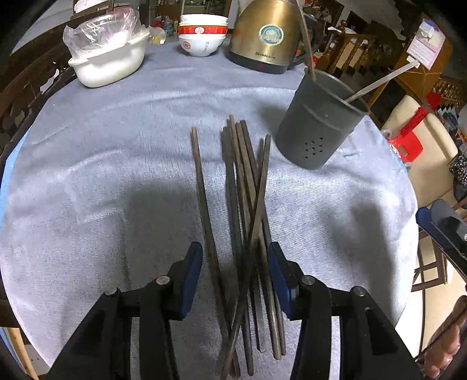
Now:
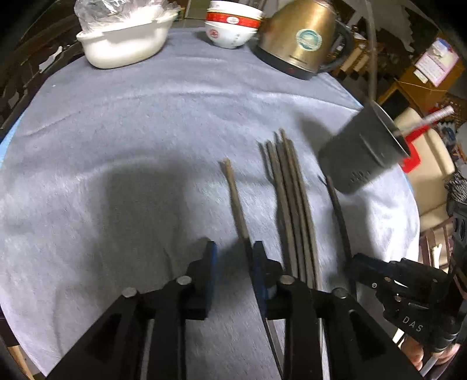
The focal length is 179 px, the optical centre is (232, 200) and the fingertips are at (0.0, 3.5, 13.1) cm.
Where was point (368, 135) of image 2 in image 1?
[312, 102]
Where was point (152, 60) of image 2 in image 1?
[133, 76]
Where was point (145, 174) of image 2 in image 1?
[114, 163]
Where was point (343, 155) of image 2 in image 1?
[296, 130]
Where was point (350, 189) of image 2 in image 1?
[313, 164]
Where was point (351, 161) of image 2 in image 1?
[301, 132]
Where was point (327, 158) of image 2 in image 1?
[282, 136]
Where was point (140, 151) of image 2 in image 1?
[113, 147]
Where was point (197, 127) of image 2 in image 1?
[160, 125]
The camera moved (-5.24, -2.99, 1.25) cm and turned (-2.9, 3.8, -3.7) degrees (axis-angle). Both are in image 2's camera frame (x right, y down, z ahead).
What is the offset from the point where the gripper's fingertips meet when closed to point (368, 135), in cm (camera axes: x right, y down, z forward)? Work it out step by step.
Match in image 1: (312, 102)
Lens distortion: too large to triangulate
Depth ≈ 12.7 cm
Right of the camera ≈ 13.0 cm
Down from the camera ≈ -6.2 cm
Offset = (right, down, depth) - fingertips = (13.0, -6.2, 12.7) - (0.0, 3.5, 13.1) = (13.0, -9.7, -0.4) cm
Between the fingers? no
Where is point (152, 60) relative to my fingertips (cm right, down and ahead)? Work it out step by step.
Match in image 1: (133, 76)
Lens distortion: too large to triangulate
Depth ≈ 18.0 cm
Right of the camera ≈ -11.6 cm
Down from the camera ≈ -20.2 cm
Offset = (right, down, depth) - fingertips = (-11.6, -20.2, 18.0) - (0.0, 3.5, 13.1) = (-11.6, -23.7, 4.9) cm
Between the fingers? no
